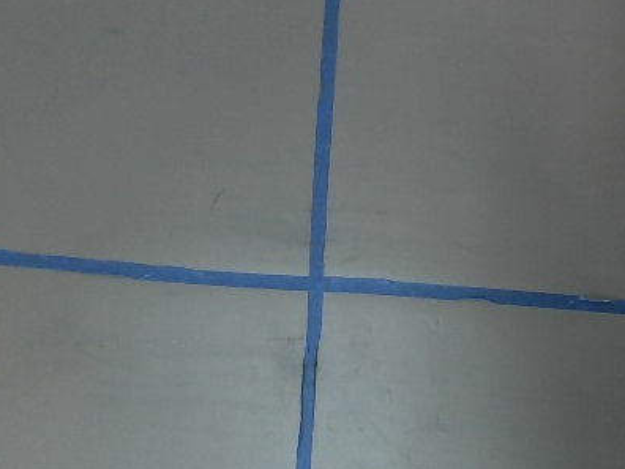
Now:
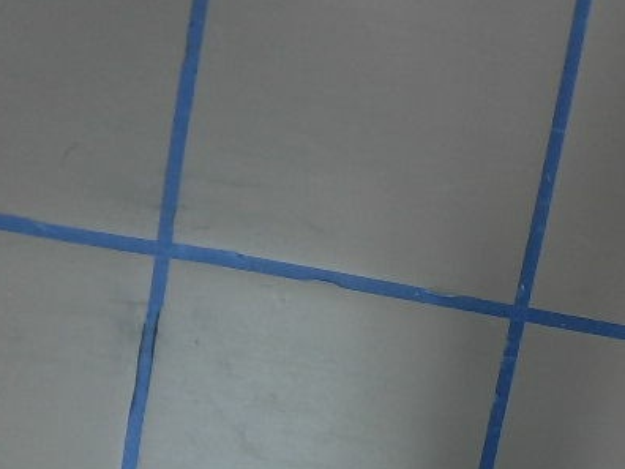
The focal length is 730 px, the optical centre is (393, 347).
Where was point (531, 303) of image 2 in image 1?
out of view
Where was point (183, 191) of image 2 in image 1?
[331, 226]
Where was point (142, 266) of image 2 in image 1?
[297, 302]
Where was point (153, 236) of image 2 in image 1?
[306, 272]
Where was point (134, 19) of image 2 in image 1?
[270, 63]
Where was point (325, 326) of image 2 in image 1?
[482, 343]
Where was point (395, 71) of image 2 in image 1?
[531, 82]
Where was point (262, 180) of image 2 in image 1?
[407, 206]
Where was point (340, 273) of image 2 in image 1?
[492, 290]
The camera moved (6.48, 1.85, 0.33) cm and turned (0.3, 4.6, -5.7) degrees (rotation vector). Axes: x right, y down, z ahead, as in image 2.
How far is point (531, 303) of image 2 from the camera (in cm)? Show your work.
Match in image 1: out of view, so can't triangulate
Estimated depth ≈ 48.9 cm
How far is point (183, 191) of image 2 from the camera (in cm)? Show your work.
Match in image 1: (331, 226)
Lens distortion: small
With the camera's turn undone = (331, 226) rotated by (-0.3, -4.6, 5.7) degrees = (284, 220)
Disparity in x = 284 - 183 = 101 px
Pixels from centre = 284 - 393 = -109 px
Depth = (focal length * move right - pixels from centre * move ahead) / disparity = (730 * 6.48 - (-109) * 0.33) / 101 = (4730.4 - (-35.97)) / 101 = 4766.37 / 101 = 47.2 cm
